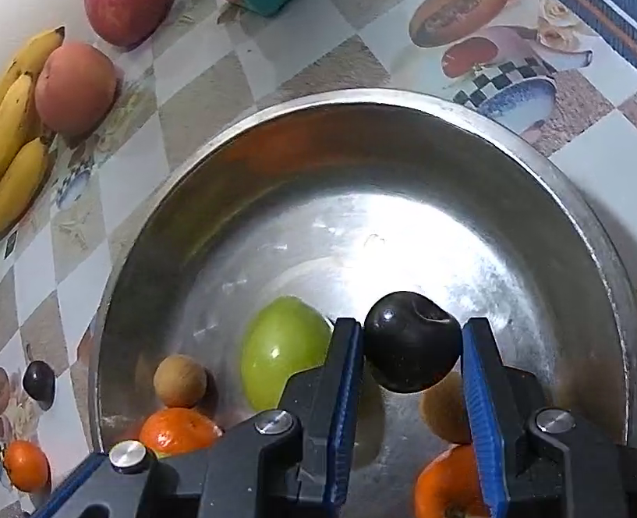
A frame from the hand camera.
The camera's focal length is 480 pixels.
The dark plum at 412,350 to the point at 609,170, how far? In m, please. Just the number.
0.11
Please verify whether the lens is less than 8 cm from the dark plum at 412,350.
no
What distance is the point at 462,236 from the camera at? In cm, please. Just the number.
17
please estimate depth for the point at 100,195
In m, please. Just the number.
0.31
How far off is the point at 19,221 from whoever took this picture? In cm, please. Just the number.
38
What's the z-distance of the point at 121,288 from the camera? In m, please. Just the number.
0.23
